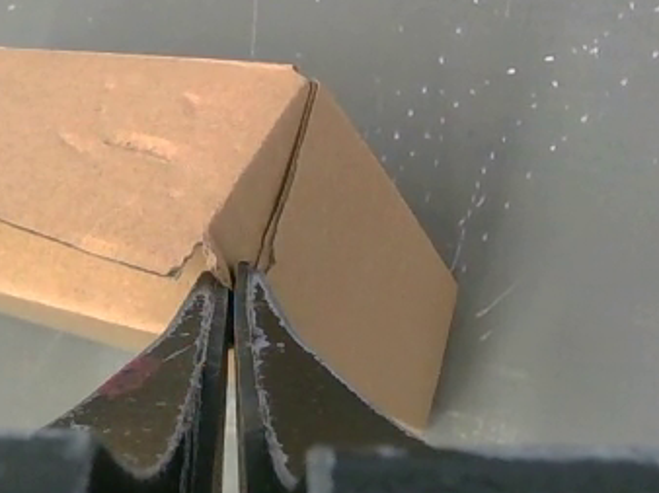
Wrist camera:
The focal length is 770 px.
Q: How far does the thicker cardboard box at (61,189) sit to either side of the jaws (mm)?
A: Left by 33 millimeters
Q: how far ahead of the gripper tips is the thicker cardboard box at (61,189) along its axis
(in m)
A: 0.014 meters
